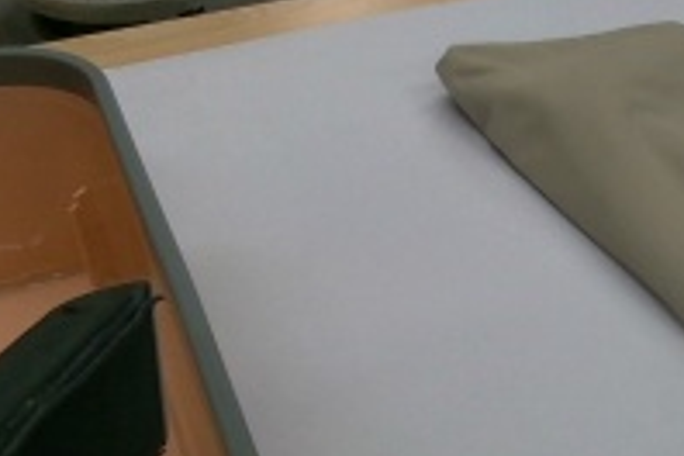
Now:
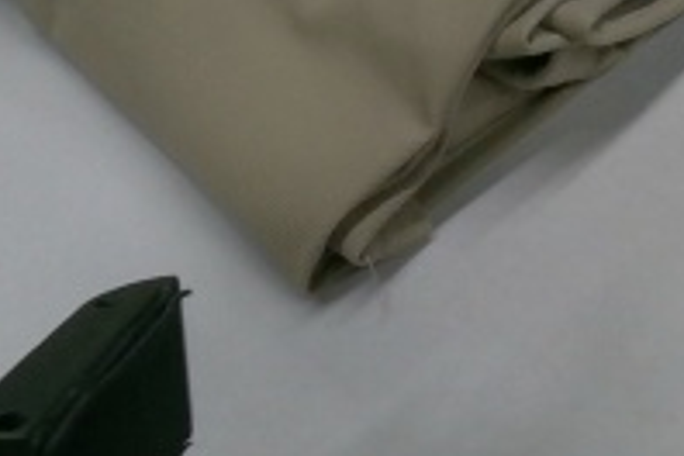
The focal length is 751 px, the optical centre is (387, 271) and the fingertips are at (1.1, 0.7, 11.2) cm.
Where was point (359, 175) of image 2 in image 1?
out of view
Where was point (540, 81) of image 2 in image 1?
out of view
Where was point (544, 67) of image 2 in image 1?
out of view
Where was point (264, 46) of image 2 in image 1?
[678, 196]
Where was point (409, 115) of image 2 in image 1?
out of view
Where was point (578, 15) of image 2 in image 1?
out of view
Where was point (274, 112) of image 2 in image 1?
out of view
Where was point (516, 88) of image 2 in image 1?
out of view
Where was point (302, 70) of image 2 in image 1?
out of view
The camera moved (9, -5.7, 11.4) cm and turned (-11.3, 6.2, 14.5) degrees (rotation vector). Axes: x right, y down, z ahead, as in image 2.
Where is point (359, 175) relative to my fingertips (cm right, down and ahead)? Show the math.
Same point in image 1: out of view, so can't triangulate
Depth ≈ 14.4 cm
Right of the camera = (x - centre x) * depth / focal length = (359 - 387) * 14.4 / 751 = -0.5 cm
Down from the camera = (y - centre y) * depth / focal length = (175 - 271) * 14.4 / 751 = -1.8 cm
From the fingertips = (right, down, depth) - fingertips = (-0.5, -1.8, 14.4) - (1.1, 0.7, 11.2) = (-1.6, -2.5, 3.2) cm
Would closing now pinch that exact spot? no
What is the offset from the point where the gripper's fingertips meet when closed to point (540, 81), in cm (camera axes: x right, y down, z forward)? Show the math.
Same point in image 1: out of view, so can't triangulate
Depth ≈ 15.4 cm
Right of the camera = (x - centre x) * depth / focal length = (540 - 387) * 15.4 / 751 = 3.1 cm
Down from the camera = (y - centre y) * depth / focal length = (81 - 271) * 15.4 / 751 = -3.9 cm
From the fingertips = (right, down, depth) - fingertips = (3.1, -3.9, 15.4) - (1.1, 0.7, 11.2) = (2.0, -4.6, 4.2) cm
Would closing now pinch that exact spot? no
